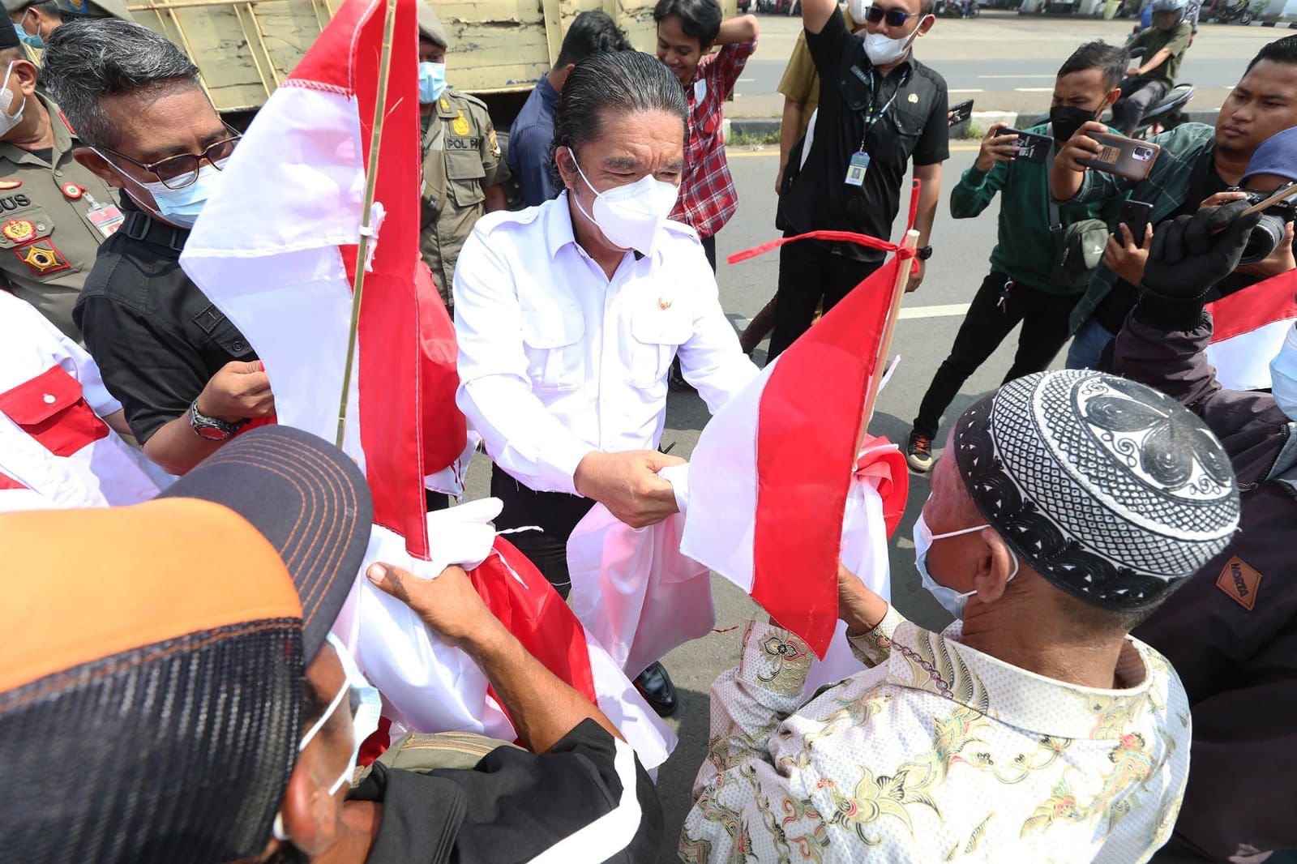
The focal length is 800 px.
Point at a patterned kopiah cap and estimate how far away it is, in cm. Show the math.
Position in the image: (1099, 484)
Edge pixels: (961, 417), (1226, 544)
Apparent size = √((1226 - 961)² + (544 - 417)²) = 294 px
Physical size ≈ 20.1 cm
Depth = focal length × physical size / apparent size = 800 × 20.1 / 294 = 54.7 cm
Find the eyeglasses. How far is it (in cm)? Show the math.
Position in the image: (186, 161)
Edge pixels: (96, 148), (233, 151)
Apparent size = √((233 - 96)² + (151 - 148)²) = 137 px
Physical size ≈ 15.1 cm
Depth = focal length × physical size / apparent size = 800 × 15.1 / 137 = 88.2 cm
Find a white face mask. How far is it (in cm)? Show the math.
Position in the image: (360, 721)
Edge pixels: (287, 840), (360, 669)
Apparent size = √((360 - 287)² + (840 - 669)²) = 186 px
Physical size ≈ 13.0 cm
Depth = focal length × physical size / apparent size = 800 × 13.0 / 186 = 55.9 cm
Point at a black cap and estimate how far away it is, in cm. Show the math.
Position in the image: (293, 511)
Edge pixels: (239, 436), (350, 589)
Apparent size = √((350 - 239)² + (589 - 436)²) = 189 px
Physical size ≈ 12.1 cm
Depth = focal length × physical size / apparent size = 800 × 12.1 / 189 = 51.2 cm
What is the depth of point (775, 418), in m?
0.744
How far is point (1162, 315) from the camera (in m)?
0.943
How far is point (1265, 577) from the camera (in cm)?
70.6
